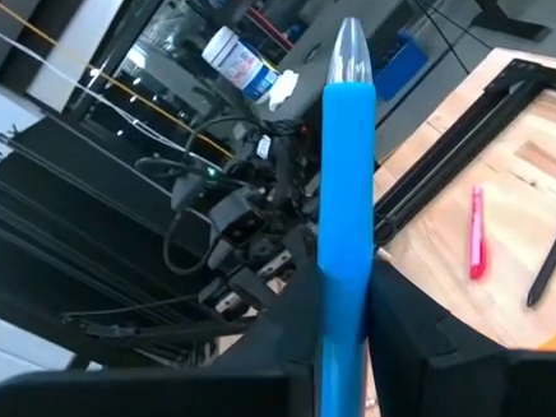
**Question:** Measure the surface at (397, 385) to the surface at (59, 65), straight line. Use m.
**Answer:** 3.64

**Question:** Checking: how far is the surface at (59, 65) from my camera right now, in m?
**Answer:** 3.13

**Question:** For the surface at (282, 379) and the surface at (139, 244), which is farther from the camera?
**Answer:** surface at (139, 244)

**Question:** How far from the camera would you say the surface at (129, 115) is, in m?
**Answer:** 3.36

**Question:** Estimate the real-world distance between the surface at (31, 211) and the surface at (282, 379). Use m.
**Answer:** 2.96

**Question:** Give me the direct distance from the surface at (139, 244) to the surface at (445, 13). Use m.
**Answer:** 2.85

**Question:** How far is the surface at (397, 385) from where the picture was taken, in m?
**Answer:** 0.07

